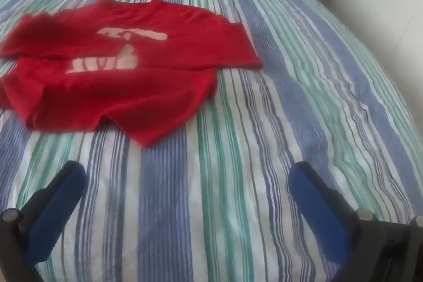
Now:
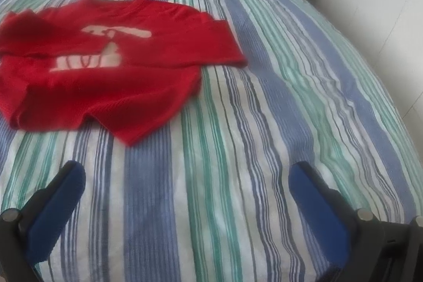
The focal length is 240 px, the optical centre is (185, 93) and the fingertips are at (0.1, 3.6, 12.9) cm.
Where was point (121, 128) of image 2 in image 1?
[138, 130]
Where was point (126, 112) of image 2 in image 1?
[143, 114]
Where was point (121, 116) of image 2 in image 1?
[138, 117]
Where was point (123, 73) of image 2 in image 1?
[139, 75]
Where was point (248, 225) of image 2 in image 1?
[262, 228]
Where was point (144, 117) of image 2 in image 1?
[161, 119]
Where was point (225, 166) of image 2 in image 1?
[240, 168]
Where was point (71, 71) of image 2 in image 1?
[87, 73]
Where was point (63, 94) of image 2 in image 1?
[79, 95]
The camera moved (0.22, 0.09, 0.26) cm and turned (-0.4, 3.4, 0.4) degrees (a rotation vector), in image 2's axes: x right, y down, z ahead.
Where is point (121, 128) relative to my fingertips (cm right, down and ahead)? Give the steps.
Same point in image 1: (138, 130)
Lens distortion: small
Corrected for the turn = (138, 130) rotated by (0.4, -3.4, -0.4) degrees = (123, 129)
Parallax in x = 123 - 121 = 2 px, too small to triangulate
Depth by eye: about 26.2 cm
Right of the camera: about -7.2 cm
Down from the camera: about 3.9 cm
From the fingertips = (right, down, depth) - fingertips = (-7.2, 3.9, 26.2) - (0.1, 3.6, 12.9) = (-7.3, 0.3, 13.3) cm
Between the fingers? no
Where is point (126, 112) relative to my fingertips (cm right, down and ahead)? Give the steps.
Same point in image 1: (143, 114)
Lens distortion: small
Corrected for the turn = (143, 114) rotated by (0.4, -3.4, -0.4) degrees = (128, 113)
Parallax in x = 128 - 126 = 2 px, too small to triangulate
Depth by eye: about 26.8 cm
Right of the camera = (x - centre x) * depth / focal length = (126 - 185) * 26.8 / 240 = -6.6 cm
Down from the camera = (y - centre y) * depth / focal length = (112 - 93) * 26.8 / 240 = 2.1 cm
From the fingertips = (right, down, depth) - fingertips = (-6.6, 2.1, 26.8) - (0.1, 3.6, 12.9) = (-6.7, -1.5, 13.9) cm
Between the fingers? no
